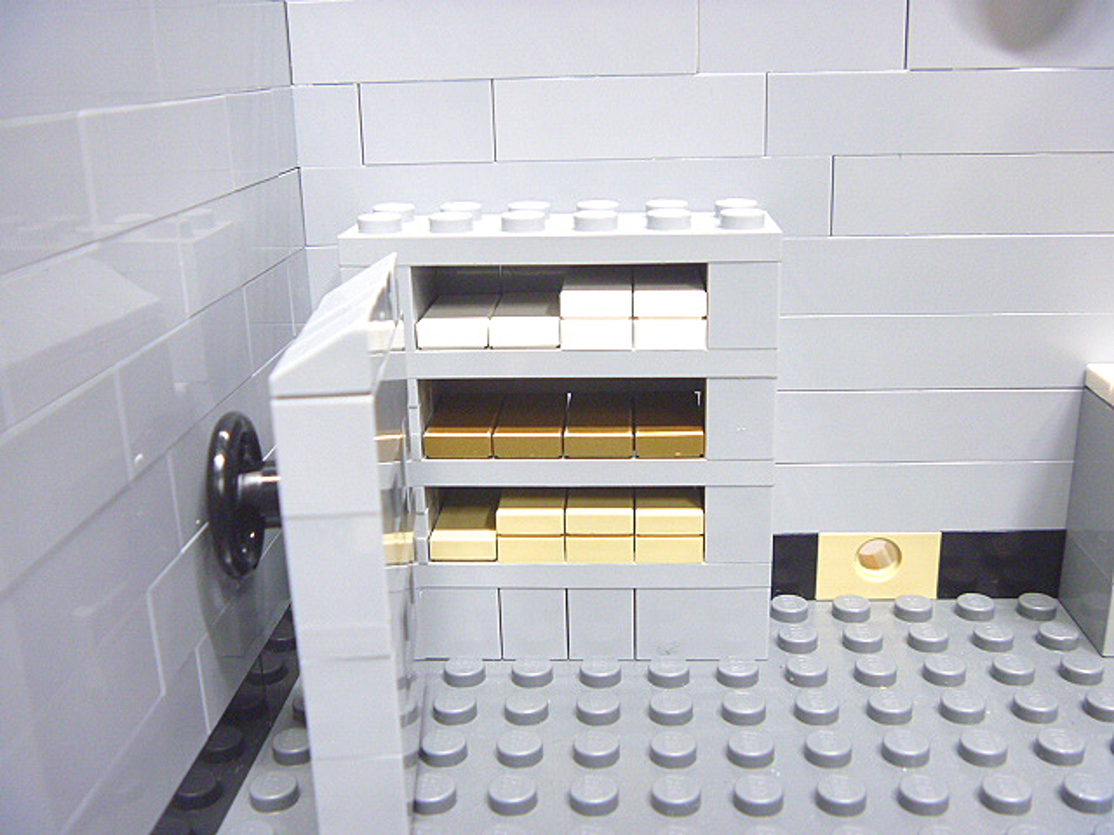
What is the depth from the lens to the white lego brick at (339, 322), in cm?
10.0
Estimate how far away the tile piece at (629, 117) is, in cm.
13.6
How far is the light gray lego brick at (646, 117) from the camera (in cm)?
13.6
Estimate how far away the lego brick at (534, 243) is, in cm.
12.9
